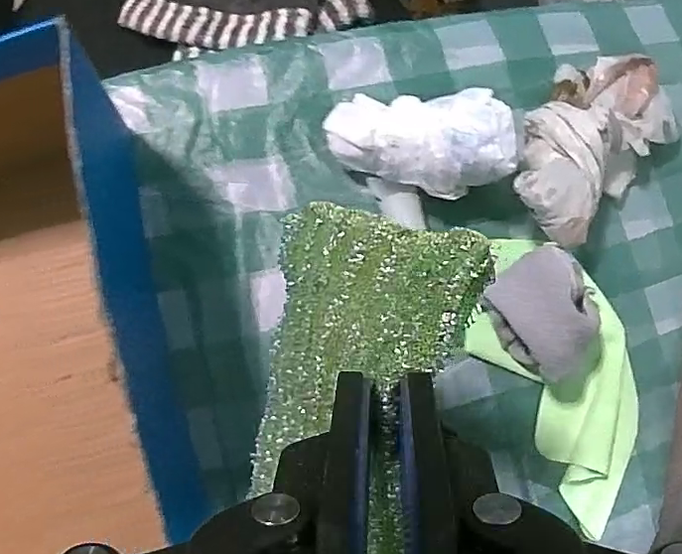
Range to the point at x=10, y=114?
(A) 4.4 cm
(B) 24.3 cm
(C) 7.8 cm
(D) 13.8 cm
(B) 24.3 cm
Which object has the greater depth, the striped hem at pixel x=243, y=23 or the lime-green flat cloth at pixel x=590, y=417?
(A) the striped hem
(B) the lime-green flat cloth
(A) the striped hem
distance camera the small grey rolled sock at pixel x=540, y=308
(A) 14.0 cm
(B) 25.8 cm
(B) 25.8 cm
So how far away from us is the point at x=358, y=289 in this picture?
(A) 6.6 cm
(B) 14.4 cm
(B) 14.4 cm
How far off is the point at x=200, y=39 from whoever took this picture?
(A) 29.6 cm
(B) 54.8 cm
(B) 54.8 cm
